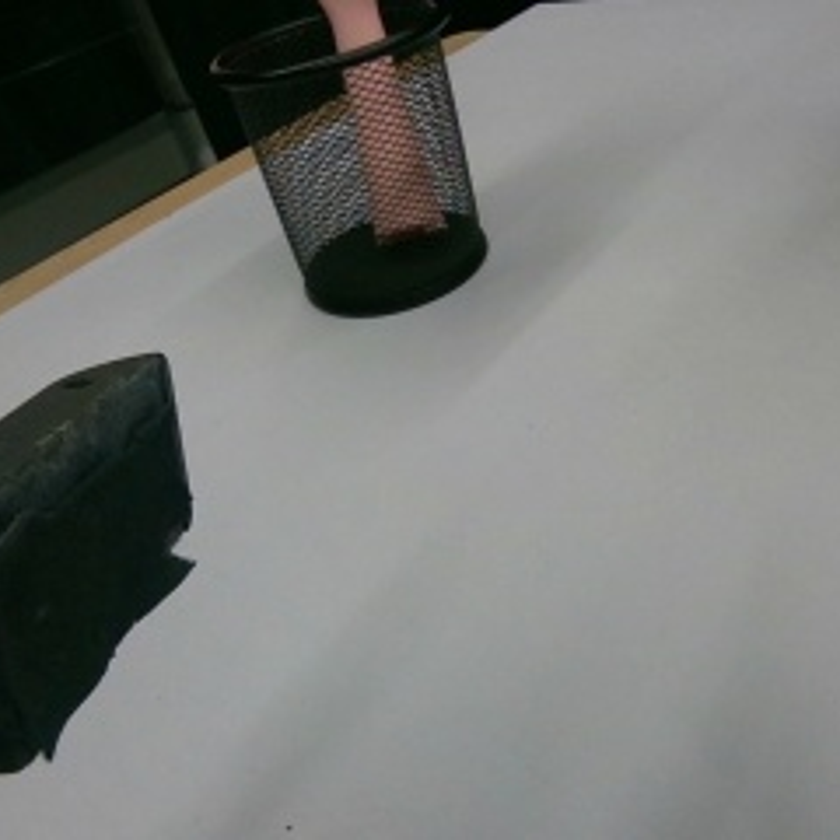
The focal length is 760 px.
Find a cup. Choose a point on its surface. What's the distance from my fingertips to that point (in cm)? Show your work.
Where the fingertips would meet: at (550, 433), depth ≈ 11.2 cm
Cup: at (358, 169), depth ≈ 28.0 cm
Forward = object depth - fingertip depth = 28.0 - 11.2 = 16.8 cm
Right of the fingertips ≈ -5.6 cm
Down from the fingertips ≈ -9.4 cm
Distance = √(forward² + right² + down²) = √(16.8² + (-5.6)² + (-9.4)²) = 20.0 cm
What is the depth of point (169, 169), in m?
1.812
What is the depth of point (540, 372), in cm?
26.2
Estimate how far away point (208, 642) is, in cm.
20.1
